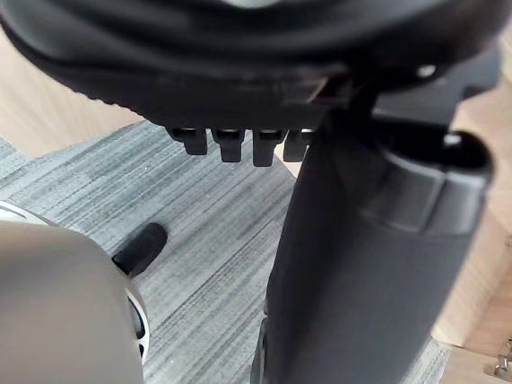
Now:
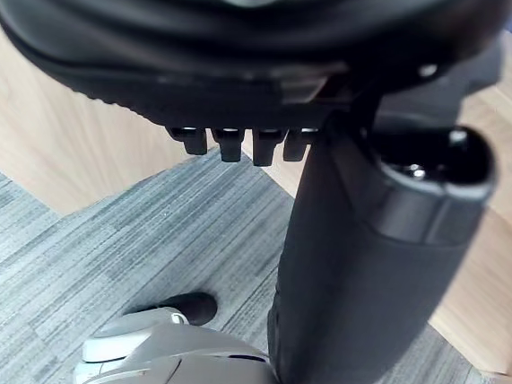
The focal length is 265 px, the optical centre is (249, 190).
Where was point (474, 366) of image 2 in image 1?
[434, 337]
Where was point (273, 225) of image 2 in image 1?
[260, 190]
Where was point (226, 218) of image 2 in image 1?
[211, 178]
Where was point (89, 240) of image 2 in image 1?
[61, 188]
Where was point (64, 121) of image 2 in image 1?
hidden
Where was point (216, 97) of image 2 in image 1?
on the gripper
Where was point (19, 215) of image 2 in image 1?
out of view
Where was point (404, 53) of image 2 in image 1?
on the gripper
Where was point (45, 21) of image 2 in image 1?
on the gripper
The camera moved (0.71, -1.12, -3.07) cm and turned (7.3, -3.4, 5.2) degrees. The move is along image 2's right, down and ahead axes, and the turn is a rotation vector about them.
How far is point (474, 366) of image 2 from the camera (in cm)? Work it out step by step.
Match in image 1: (434, 337)
Lens distortion: too large to triangulate
Depth by eye ≈ 61.5 cm
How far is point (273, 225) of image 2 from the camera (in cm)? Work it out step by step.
Match in image 1: (260, 190)
Lens distortion: small
With the camera's turn undone = (260, 190) rotated by (-7.3, 3.4, -5.2) degrees = (277, 222)
Parallax in x = 277 − 273 = 4 px, too small to triangulate
Depth by eye ≈ 65.6 cm
